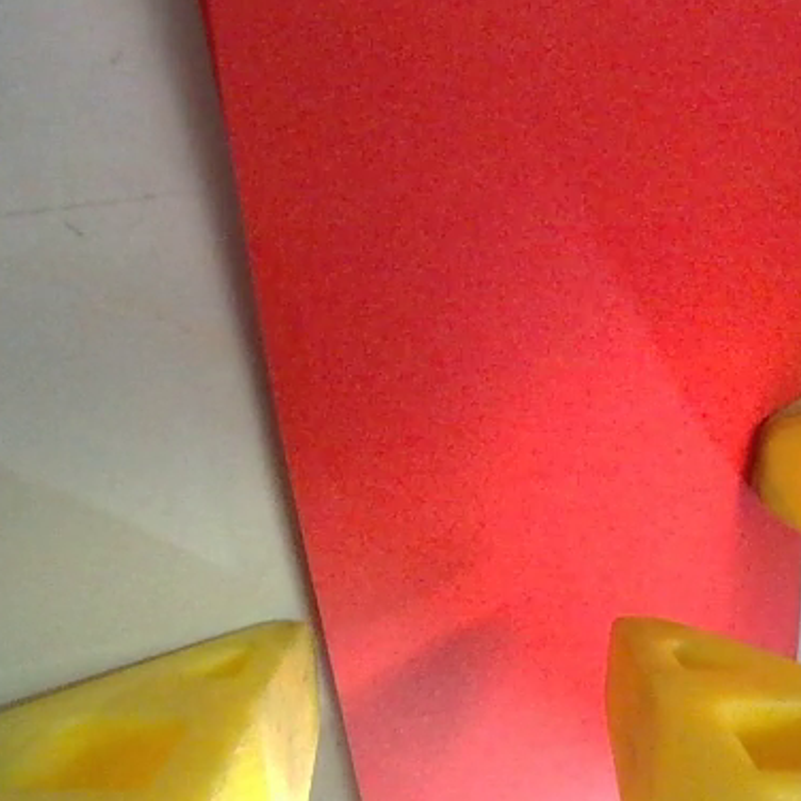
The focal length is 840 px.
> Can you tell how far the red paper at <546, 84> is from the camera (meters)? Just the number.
0.089
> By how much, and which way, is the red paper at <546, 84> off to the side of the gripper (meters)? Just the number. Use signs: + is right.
+0.009
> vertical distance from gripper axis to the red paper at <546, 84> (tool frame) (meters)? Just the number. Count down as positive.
-0.059
